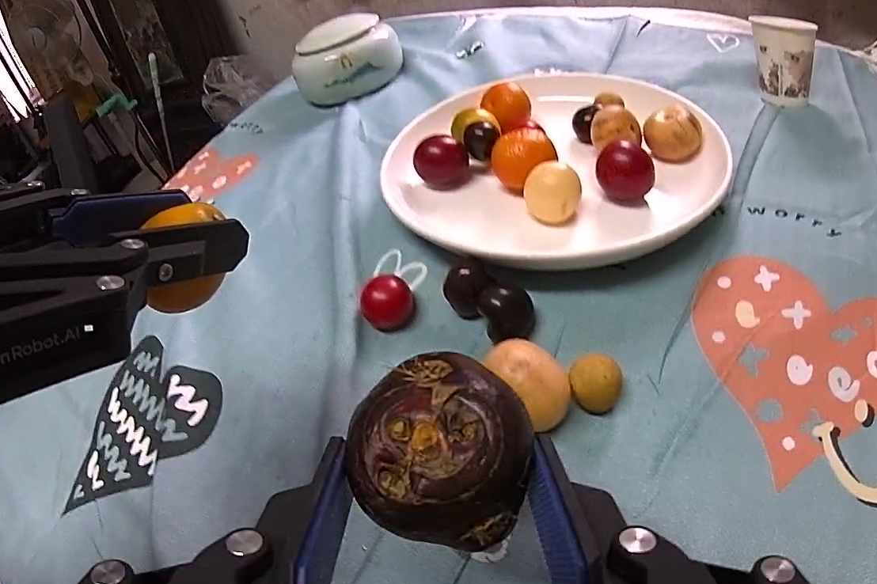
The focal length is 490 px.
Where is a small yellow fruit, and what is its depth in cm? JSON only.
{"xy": [597, 378], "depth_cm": 21.4}
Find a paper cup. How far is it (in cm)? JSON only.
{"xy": [786, 43], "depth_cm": 29.6}
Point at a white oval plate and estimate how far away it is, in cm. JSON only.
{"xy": [478, 218], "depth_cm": 32.4}
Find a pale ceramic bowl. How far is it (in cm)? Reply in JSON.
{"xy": [351, 54], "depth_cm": 47.8}
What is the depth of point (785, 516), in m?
0.167
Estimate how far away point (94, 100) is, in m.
1.703
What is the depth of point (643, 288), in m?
0.260
